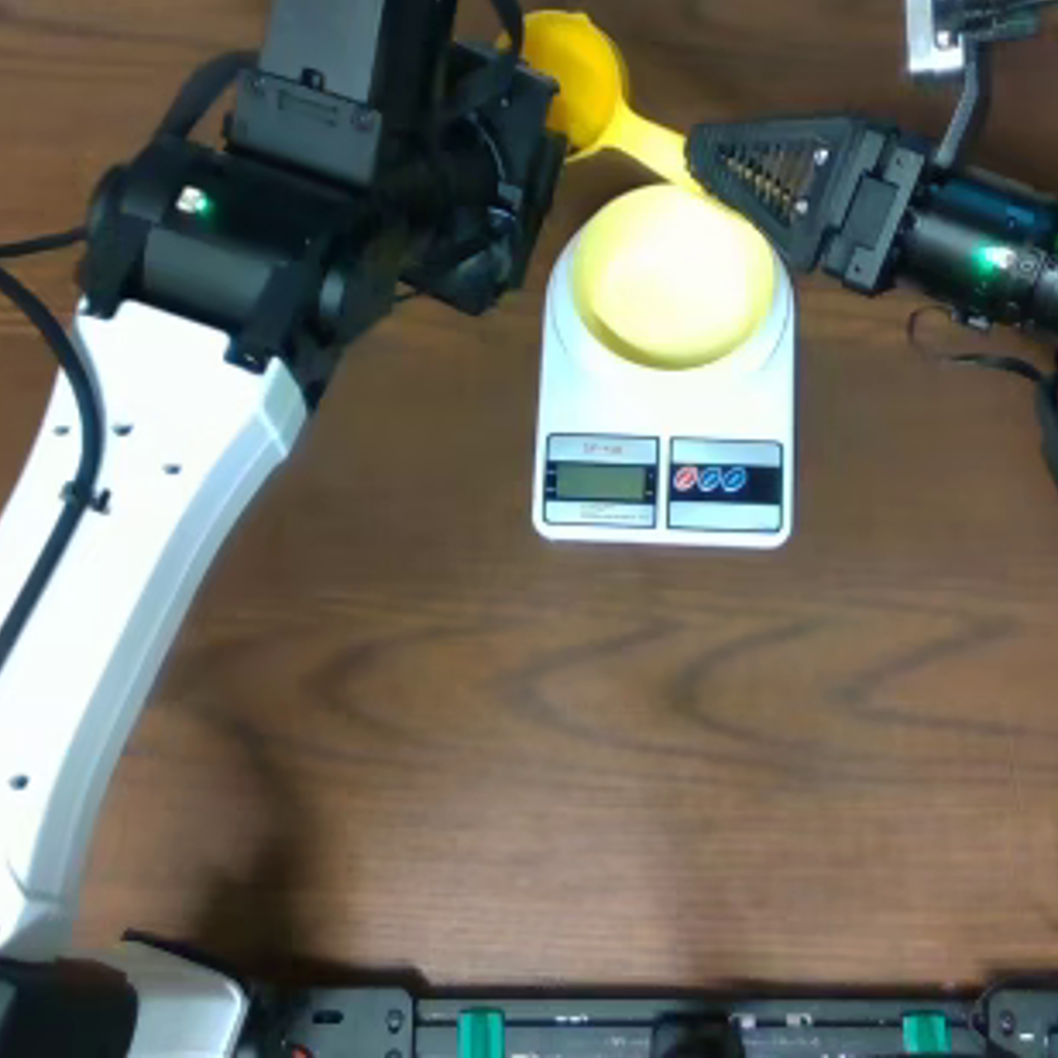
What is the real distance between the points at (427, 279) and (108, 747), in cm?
26.1
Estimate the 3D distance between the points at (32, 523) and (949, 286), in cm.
38.3
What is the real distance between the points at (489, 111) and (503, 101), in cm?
0.7
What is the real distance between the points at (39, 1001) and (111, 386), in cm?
16.5
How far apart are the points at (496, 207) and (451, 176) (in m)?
0.04
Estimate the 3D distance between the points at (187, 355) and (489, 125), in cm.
20.7
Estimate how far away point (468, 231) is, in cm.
60.4
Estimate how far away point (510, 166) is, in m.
0.61
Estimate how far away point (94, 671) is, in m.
0.42
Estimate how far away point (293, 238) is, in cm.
46.1
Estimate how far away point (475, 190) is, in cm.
59.3
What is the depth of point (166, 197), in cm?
46.8
